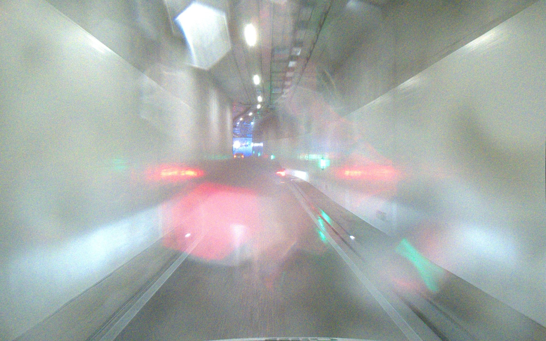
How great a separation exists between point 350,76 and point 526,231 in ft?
35.2

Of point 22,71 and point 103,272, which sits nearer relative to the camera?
point 22,71

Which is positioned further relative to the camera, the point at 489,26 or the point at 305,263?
the point at 305,263

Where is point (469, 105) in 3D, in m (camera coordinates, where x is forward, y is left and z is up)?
(6.11, -2.55, 0.79)

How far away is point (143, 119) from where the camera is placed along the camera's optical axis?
7996 millimetres

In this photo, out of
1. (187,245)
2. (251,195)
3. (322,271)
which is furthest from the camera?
(251,195)

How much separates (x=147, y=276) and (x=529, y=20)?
5676mm

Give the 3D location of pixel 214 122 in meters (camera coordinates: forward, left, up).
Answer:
(18.91, 2.60, 1.78)

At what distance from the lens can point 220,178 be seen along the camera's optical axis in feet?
67.1

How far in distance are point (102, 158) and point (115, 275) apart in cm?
159

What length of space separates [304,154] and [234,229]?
21353 mm

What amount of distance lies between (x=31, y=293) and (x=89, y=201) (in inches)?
57.5

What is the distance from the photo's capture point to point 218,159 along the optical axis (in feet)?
66.2

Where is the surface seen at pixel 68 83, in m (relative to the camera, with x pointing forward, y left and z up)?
(4.97, 2.26, 0.87)

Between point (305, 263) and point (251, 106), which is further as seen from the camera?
point (251, 106)

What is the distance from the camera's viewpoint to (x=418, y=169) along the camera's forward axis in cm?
820

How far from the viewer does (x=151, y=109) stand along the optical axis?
28.2ft

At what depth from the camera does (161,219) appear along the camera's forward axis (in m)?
9.30

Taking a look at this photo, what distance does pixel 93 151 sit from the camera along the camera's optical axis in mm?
5657

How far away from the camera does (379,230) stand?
10.7 meters

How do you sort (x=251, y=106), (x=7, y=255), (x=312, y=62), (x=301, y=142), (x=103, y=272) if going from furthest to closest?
1. (x=301, y=142)
2. (x=251, y=106)
3. (x=312, y=62)
4. (x=103, y=272)
5. (x=7, y=255)

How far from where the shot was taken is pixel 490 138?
555 centimetres

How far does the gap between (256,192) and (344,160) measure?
7.56 metres
